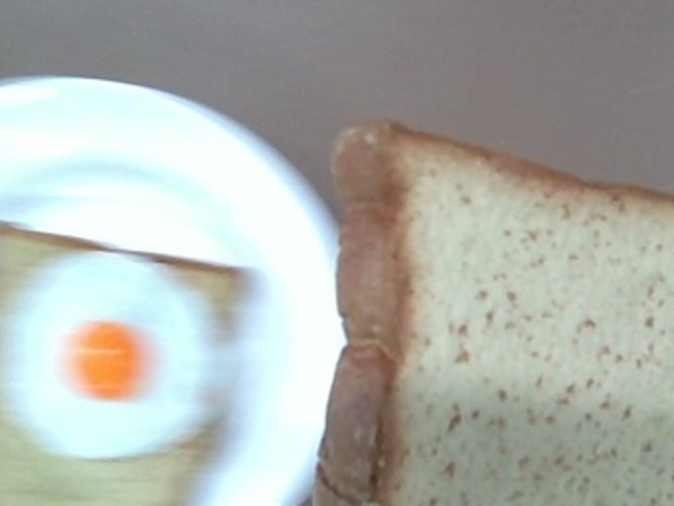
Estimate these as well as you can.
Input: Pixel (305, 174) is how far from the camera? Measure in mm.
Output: 378mm
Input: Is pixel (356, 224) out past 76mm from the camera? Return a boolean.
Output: True
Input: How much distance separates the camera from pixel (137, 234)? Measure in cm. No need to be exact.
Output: 37cm
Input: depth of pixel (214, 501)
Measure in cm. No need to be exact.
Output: 36cm
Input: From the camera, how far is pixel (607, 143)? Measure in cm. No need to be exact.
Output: 37cm
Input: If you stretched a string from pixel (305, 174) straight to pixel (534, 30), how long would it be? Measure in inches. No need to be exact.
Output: 5in
